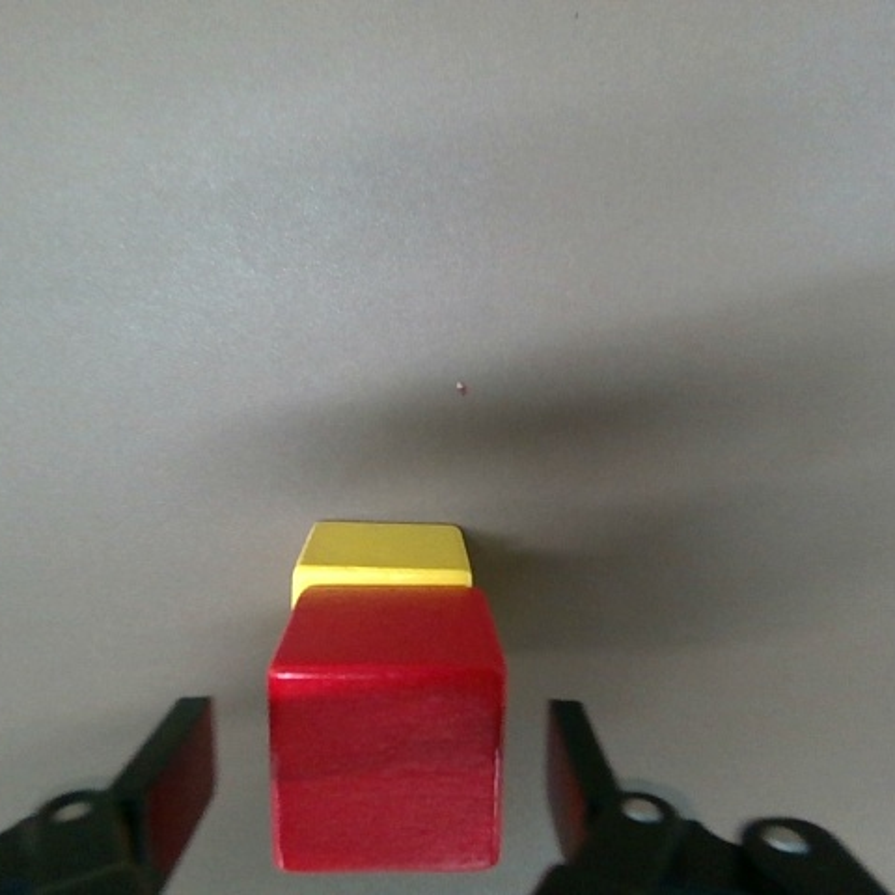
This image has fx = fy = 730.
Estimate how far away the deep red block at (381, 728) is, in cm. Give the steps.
True span ~ 4.7 cm
Edges: (271, 728), (500, 728)
Apparent span = 500 - 271 = 229 px
Depth = focal length * true span / apparent span = 730 * 4.7 / 229 = 15.0 cm
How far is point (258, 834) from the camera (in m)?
0.260
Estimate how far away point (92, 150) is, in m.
0.212
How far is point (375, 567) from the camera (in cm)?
19.5
